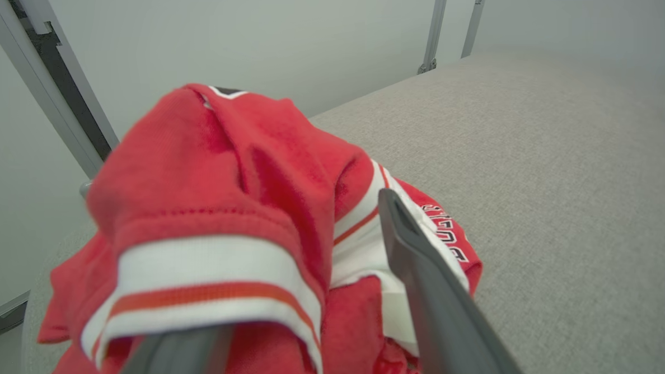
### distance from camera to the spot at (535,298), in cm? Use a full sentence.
Relative to the camera, the spot at (535,298) sits at a depth of 18.5 cm.

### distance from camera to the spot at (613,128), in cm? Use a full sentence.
Relative to the camera, the spot at (613,128) sits at a depth of 34.7 cm.

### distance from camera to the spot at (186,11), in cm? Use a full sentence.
Relative to the camera, the spot at (186,11) sits at a depth of 46.6 cm.

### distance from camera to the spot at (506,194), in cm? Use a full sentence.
Relative to the camera, the spot at (506,194) sits at a depth of 25.7 cm.

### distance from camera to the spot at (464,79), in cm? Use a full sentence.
Relative to the camera, the spot at (464,79) sits at a depth of 48.9 cm.

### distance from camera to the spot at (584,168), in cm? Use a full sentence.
Relative to the camera, the spot at (584,168) sits at a depth of 28.6 cm.

